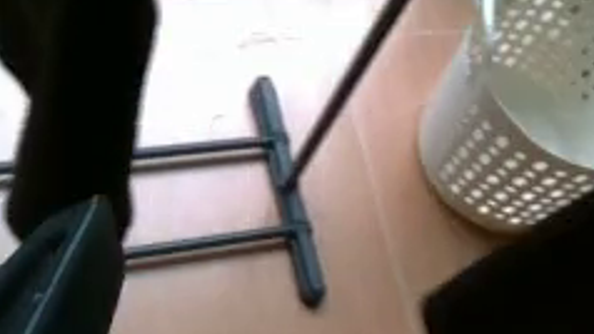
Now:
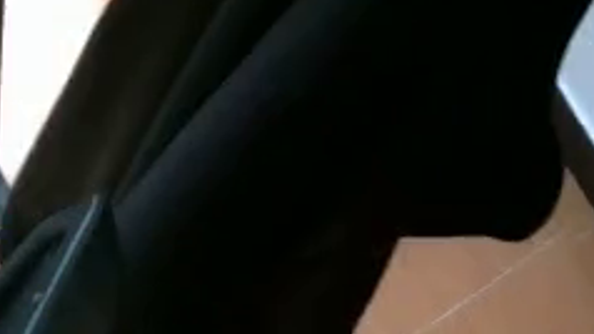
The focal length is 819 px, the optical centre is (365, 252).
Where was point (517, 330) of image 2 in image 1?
out of view
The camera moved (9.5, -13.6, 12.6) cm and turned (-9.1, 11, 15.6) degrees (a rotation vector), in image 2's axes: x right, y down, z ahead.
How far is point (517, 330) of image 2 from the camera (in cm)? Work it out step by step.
Same point in image 1: out of view, so can't triangulate
Depth by eye ≈ 146.8 cm
